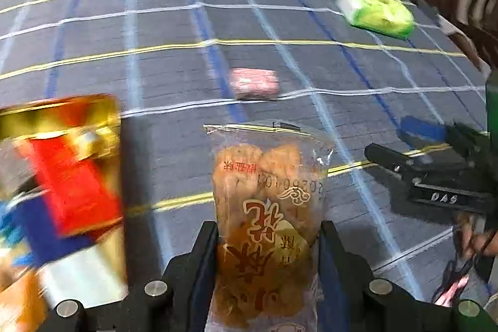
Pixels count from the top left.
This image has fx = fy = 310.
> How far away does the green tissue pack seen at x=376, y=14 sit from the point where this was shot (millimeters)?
493 millimeters
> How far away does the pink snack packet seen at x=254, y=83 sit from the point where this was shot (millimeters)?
325 millimeters
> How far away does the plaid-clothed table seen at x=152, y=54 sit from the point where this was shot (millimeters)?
354 millimeters
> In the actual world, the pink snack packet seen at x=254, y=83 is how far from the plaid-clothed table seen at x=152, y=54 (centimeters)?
14.5 centimeters
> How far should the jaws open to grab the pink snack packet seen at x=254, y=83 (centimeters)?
3.6 centimeters
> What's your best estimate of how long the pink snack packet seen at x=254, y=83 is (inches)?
2.2 inches
